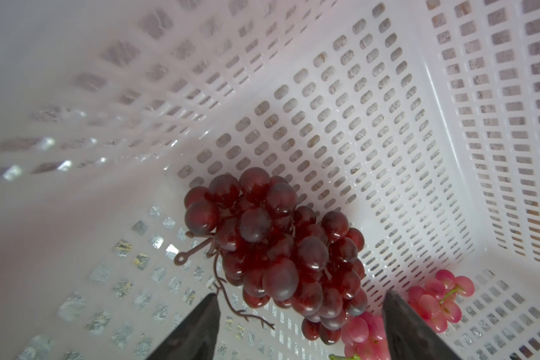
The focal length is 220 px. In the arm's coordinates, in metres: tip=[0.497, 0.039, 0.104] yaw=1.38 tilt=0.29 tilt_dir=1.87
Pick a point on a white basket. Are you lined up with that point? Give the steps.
White basket: pixel (429, 106)
Where the gripper would land: (296, 283)
Gap right in the picture ≈ 0.124 m
Gap up in the picture ≈ 0.072 m
Picture right, in the arm's axes = (cos(yaw), sin(yaw)) = (cos(1.38), sin(1.38)) = (0.190, 0.982)
Picture up, in the arm's axes = (-sin(yaw), cos(yaw)) = (-0.982, 0.190)
Move = gap right × picture right + gap up × picture up = 0.124 × (0.190, 0.982) + 0.072 × (-0.982, 0.190) = (-0.047, 0.135) m
Goal = tip + move = (0.497, 0.039) + (-0.047, 0.135) = (0.450, 0.174) m
Distance to move = √((-0.047)² + 0.135²) = 0.143 m
Lined up (within 0.02 m)? 0.143 ≥ 0.02, so no
